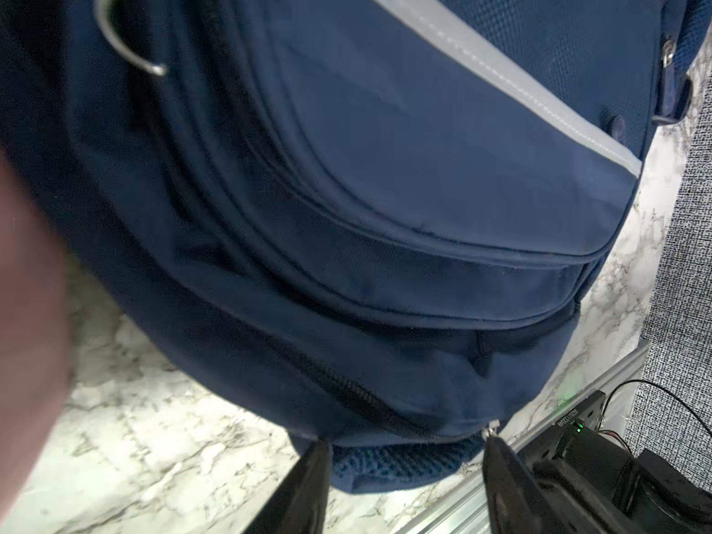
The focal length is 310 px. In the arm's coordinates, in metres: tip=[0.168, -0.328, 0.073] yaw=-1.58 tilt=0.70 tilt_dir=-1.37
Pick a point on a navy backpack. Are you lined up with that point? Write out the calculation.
Navy backpack: pixel (416, 139)
Going straight down, the gripper lands at: (314, 358)
Offset right in the image: about 0.007 m
Offset up in the image: about 0.083 m
Image right, in the arm's axes = (cos(yaw), sin(yaw)) = (cos(-1.58), sin(-1.58)) = (-0.009, -1.000)
Image up, in the arm's axes = (-sin(yaw), cos(yaw)) = (1.000, -0.009)
Move = offset right * image right + offset up * image up = 0.007 * (-0.009, -1.000) + 0.083 * (1.000, -0.009) = (0.083, -0.008) m
Target = tip + move = (0.168, -0.328) + (0.083, -0.008) = (0.251, -0.336) m
Distance to move = sqrt(0.083^2 + (-0.008)^2) = 0.083 m
Lined up (within 0.02 m)? 0.083 >= 0.02, so no
